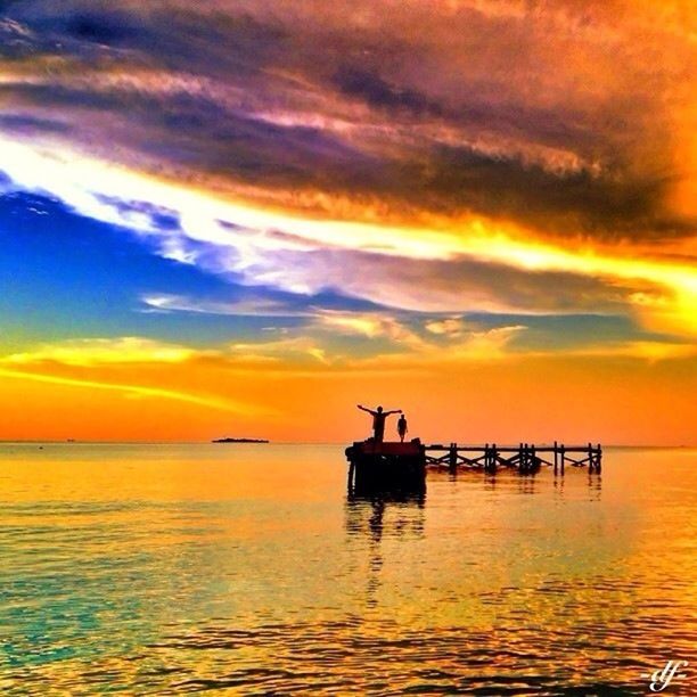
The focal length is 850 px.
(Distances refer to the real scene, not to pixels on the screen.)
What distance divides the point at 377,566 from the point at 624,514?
28092 mm

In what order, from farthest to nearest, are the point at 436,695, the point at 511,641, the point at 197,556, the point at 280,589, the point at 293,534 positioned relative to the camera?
the point at 293,534 → the point at 197,556 → the point at 280,589 → the point at 511,641 → the point at 436,695

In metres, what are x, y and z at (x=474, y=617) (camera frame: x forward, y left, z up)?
(22.56, -3.33, -7.13)

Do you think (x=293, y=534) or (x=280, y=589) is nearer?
(x=280, y=589)

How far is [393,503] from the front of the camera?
59.2m

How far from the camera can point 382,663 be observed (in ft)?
59.3

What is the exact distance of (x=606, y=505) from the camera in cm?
6134

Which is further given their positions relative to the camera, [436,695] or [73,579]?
[73,579]

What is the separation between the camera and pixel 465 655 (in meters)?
18.8

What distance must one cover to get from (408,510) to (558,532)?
1311 cm

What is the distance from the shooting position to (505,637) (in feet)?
67.4

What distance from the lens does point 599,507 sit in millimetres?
59094

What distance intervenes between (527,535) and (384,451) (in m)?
26.3

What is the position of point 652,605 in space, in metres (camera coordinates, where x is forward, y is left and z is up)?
(24.23, -8.62, -7.30)

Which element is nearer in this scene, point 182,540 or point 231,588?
point 231,588

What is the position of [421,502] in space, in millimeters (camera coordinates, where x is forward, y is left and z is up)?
(60500, -5211, -10947)

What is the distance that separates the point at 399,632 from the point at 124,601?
8.58 metres

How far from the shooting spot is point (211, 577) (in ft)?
93.8

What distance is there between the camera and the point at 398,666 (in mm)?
17844

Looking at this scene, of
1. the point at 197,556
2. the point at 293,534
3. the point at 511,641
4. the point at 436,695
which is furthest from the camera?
the point at 293,534

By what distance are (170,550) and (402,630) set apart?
1711 cm

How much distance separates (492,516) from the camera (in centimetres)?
5119

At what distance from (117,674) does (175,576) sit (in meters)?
11.4
